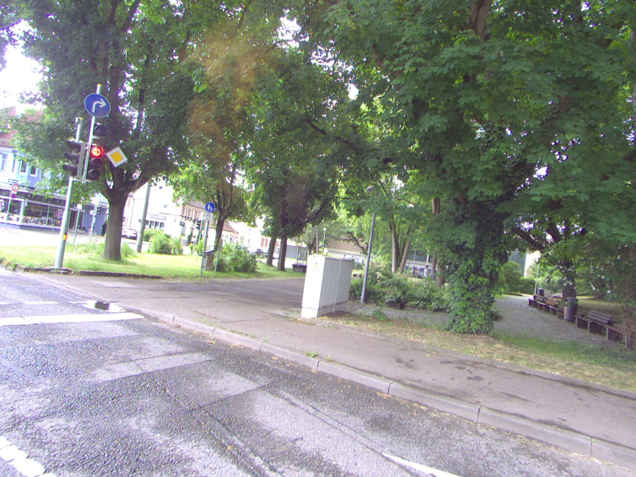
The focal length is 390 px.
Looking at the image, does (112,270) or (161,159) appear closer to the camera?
(112,270)

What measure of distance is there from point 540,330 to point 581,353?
4.97 m

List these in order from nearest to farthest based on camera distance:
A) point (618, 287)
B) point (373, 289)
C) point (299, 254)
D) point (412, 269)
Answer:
point (618, 287), point (373, 289), point (299, 254), point (412, 269)

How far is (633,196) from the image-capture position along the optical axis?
6102 millimetres

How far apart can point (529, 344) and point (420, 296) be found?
7.27 meters

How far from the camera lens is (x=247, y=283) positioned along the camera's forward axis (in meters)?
16.5

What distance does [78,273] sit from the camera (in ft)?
37.0

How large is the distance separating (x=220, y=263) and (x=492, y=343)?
14571 millimetres

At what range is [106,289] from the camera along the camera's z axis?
372 inches

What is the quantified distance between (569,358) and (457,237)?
10.5 ft

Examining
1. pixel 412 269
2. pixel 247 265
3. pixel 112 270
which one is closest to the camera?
pixel 112 270

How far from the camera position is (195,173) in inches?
1048

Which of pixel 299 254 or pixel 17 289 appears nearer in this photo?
pixel 17 289

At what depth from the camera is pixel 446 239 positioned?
25.3 feet

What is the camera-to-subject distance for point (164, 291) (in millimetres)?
10590

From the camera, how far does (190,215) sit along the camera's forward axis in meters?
63.3

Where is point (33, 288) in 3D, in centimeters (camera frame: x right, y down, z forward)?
(-584, 99, 844)

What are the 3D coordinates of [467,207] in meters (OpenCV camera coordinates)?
(3.02, -0.60, 7.78)

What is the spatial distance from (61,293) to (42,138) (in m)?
7.91

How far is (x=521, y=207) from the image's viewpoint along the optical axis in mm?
7754

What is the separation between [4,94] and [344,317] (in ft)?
47.1

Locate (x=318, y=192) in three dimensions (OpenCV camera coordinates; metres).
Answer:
(0.06, -2.85, 25.39)
